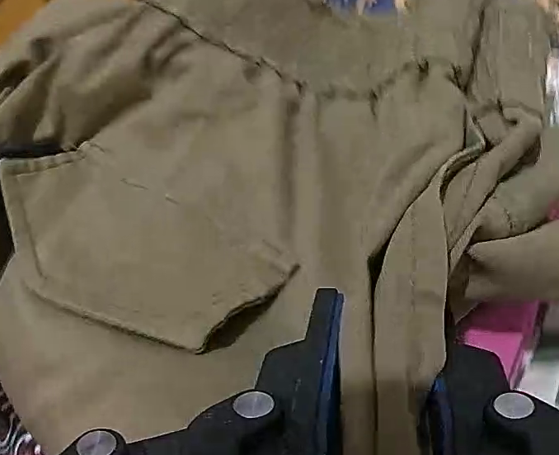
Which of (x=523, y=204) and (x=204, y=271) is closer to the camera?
(x=523, y=204)

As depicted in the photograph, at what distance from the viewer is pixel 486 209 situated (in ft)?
0.394

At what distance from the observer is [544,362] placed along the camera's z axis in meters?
0.143

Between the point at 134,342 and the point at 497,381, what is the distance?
98mm

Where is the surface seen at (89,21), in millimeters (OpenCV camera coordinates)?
(-93, -93, 214)

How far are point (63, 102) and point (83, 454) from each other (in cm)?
16.7

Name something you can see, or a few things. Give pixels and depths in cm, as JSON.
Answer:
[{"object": "pants", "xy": [226, 151], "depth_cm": 16.5}, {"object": "flap pocket", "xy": [143, 250], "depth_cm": 15.7}]

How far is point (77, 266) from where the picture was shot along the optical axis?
0.518ft

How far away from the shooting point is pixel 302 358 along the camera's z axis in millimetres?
95

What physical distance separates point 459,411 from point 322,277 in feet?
0.189

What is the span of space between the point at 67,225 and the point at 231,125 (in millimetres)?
68

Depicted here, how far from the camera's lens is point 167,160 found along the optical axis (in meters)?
0.173

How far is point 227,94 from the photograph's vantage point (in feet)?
0.579

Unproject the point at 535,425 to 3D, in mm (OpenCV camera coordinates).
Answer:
(38, 32, 68)

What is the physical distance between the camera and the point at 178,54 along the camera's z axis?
0.632ft

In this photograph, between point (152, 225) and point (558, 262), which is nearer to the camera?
point (558, 262)

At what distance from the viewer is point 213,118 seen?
17.4cm
